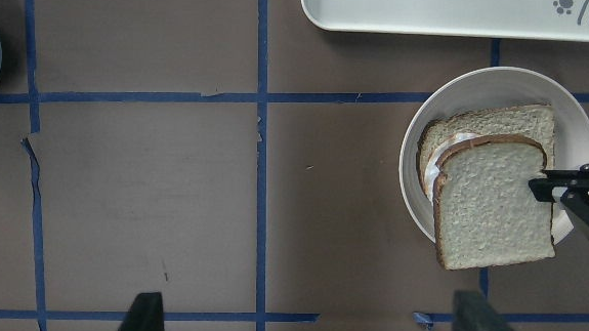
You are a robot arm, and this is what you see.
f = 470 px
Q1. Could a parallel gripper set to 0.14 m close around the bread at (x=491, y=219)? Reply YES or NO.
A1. YES

